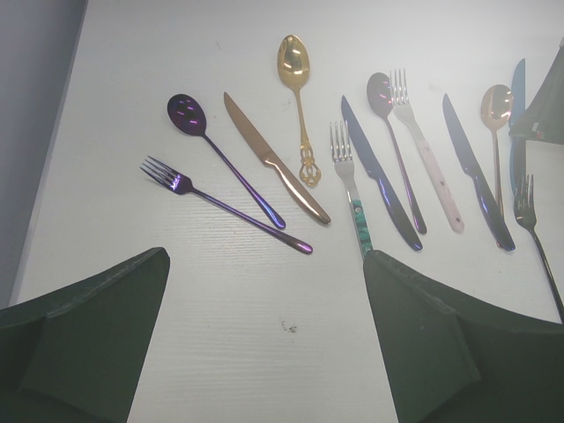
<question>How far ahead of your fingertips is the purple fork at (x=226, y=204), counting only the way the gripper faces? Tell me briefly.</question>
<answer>6.9 in.</answer>
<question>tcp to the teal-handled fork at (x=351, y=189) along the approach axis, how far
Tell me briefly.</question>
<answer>7.7 in ahead.</answer>
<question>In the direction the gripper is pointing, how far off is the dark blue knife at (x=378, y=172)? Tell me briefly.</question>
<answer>About 8.5 in, forward only.</answer>
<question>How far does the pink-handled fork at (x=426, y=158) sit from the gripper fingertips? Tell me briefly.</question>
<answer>approx 12.9 in</answer>
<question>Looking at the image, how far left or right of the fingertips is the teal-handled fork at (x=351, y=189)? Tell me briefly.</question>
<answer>Close to 3.5 in right.</answer>
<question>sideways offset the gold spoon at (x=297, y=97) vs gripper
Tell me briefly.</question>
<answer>Roughly 1.1 in right.</answer>
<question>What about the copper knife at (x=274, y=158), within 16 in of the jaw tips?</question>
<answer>Yes</answer>
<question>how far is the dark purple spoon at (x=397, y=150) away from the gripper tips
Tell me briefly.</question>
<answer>It measures 12.6 in.</answer>
